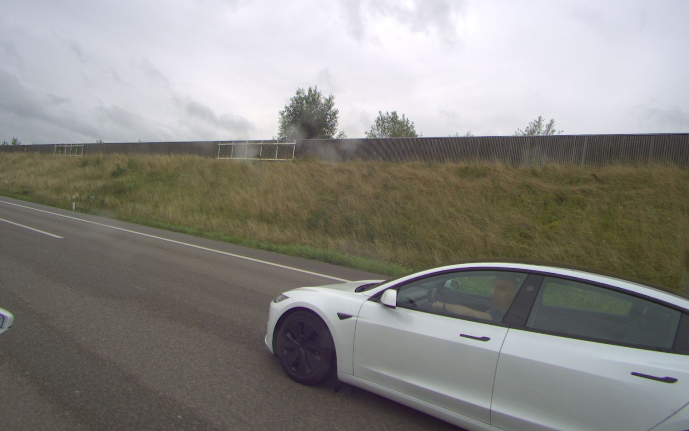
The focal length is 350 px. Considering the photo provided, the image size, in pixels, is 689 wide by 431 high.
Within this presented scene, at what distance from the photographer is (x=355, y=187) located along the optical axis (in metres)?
23.4

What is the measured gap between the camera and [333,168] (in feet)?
88.1

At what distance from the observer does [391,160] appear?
27.1 metres

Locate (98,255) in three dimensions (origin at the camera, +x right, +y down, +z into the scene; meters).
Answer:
(-6.21, 0.72, 8.89)

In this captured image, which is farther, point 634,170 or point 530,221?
point 634,170

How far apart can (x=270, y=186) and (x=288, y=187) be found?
148 centimetres

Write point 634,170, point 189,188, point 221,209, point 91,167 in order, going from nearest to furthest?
point 634,170, point 221,209, point 189,188, point 91,167

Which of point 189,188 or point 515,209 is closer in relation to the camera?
point 515,209

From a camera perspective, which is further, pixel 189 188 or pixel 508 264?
pixel 189 188

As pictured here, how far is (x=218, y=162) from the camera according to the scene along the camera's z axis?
3430cm

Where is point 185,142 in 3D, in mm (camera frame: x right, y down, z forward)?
(-18524, -9219, 40939)

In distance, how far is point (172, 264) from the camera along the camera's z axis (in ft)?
29.7

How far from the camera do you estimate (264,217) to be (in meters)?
23.1

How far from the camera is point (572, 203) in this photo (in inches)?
690

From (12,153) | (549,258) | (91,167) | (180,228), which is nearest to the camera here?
(549,258)

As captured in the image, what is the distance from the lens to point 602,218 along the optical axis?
1605 centimetres

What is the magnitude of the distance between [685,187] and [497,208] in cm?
807

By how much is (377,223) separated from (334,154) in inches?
497

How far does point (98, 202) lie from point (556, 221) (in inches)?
1411

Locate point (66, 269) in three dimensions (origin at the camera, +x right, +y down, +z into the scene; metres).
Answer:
(-5.38, 0.82, 6.82)

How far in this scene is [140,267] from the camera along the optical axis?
8.05m

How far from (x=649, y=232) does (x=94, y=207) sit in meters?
34.3

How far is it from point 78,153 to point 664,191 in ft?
227
